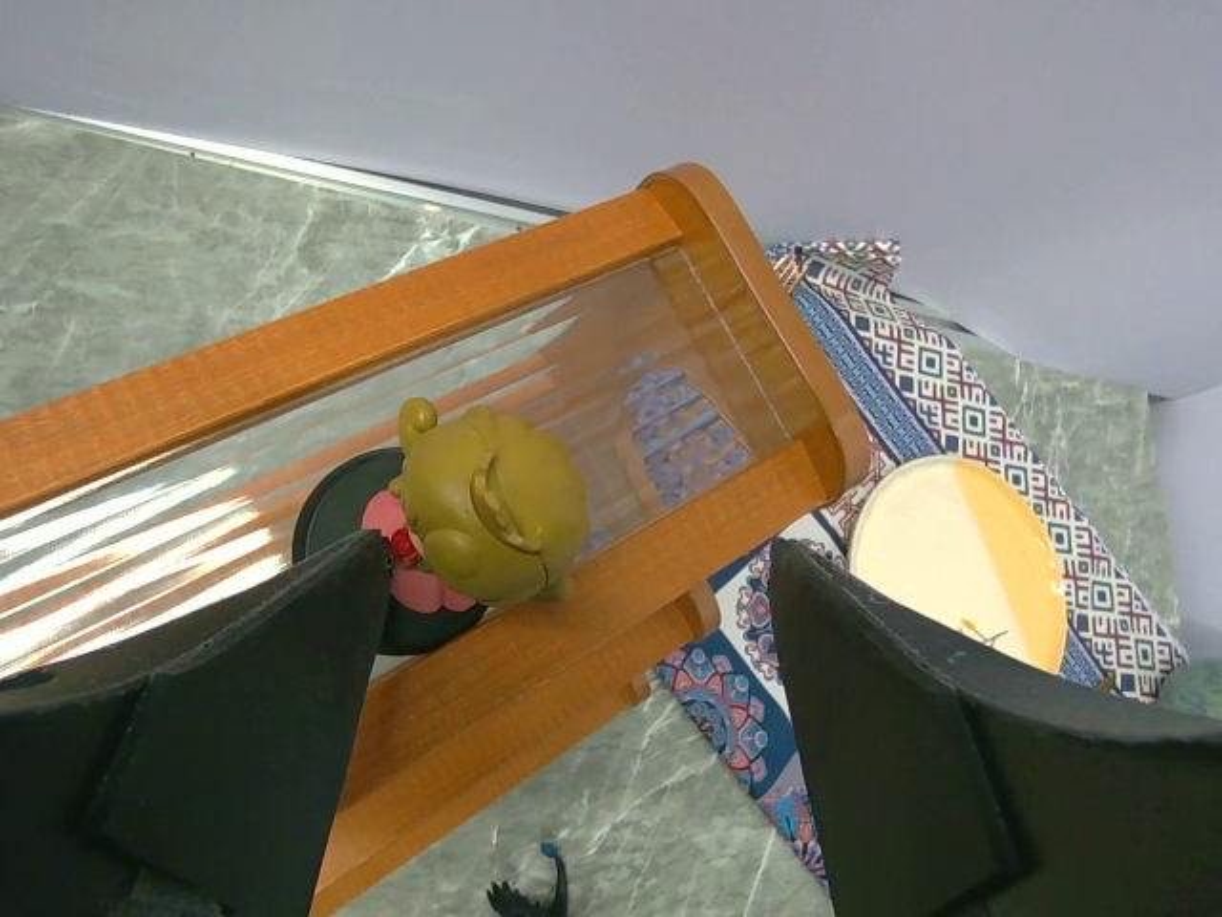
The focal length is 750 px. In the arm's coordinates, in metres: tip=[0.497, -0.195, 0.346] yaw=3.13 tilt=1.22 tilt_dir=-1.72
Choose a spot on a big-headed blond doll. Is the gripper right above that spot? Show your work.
Big-headed blond doll: at (489, 505)
Going straight down, the gripper lands at: (578, 552)
Gap right in the picture ≈ -0.021 m
Gap up in the picture ≈ 0.005 m
Picture right, in the arm's axes = (cos(yaw), sin(yaw)) = (cos(3.13), sin(3.13)) = (-1.000, 0.012)
Picture up, in the arm's axes = (-sin(yaw), cos(yaw)) = (-0.012, -1.000)
Move = gap right · picture right + gap up · picture up = -0.021 · (-1.000, 0.012) + 0.005 · (-0.012, -1.000) = (0.021, -0.005) m
Goal = tip + move = (0.497, -0.195) + (0.021, -0.005) = (0.518, -0.200) m
Length of the move = √(0.021² + (-0.005)²) = 0.022 m
Lined up (within 0.02 m)? 0.022 ≥ 0.02, so no
